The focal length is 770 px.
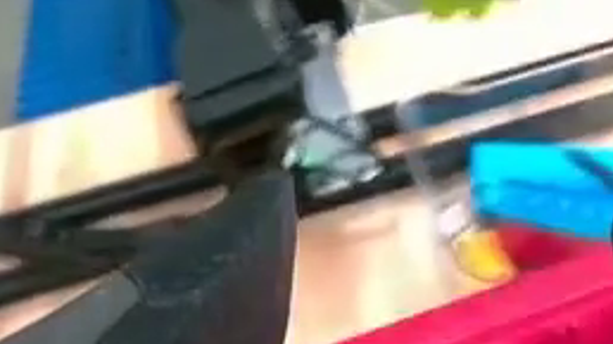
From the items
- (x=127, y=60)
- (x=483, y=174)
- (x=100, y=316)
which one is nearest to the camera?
(x=100, y=316)

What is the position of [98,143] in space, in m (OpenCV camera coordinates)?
(-0.177, -0.027, 0.689)

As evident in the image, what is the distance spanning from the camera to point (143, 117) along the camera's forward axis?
27.51 inches

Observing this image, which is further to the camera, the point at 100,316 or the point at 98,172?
the point at 98,172

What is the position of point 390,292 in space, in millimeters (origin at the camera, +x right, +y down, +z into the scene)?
(60, 82, 541)

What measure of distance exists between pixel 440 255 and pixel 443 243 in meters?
0.011

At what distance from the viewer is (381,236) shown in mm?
571

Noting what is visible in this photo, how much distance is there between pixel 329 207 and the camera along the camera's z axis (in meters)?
0.592

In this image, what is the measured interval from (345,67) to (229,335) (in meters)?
0.620

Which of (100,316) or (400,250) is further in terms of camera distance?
(400,250)

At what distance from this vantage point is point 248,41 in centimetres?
48.4

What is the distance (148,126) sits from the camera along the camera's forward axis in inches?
27.11

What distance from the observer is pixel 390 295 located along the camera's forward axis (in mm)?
539

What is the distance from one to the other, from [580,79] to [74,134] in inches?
17.49

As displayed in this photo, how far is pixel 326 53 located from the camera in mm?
679

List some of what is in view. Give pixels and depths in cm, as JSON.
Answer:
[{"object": "blue block", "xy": [554, 186], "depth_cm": 50.7}]

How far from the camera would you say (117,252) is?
0.590 m

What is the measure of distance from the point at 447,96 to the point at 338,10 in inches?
6.48
